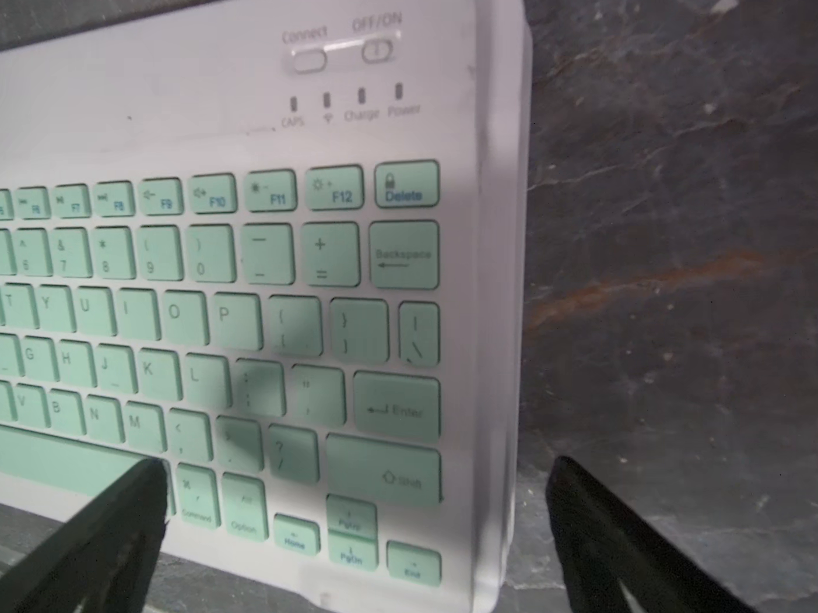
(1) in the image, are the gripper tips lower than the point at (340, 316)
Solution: yes
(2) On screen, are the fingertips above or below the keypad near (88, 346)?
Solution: below
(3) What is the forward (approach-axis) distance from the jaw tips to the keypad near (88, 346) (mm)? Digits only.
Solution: 36
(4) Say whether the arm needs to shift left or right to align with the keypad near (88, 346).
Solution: left
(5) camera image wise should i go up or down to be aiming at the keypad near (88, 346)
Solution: up
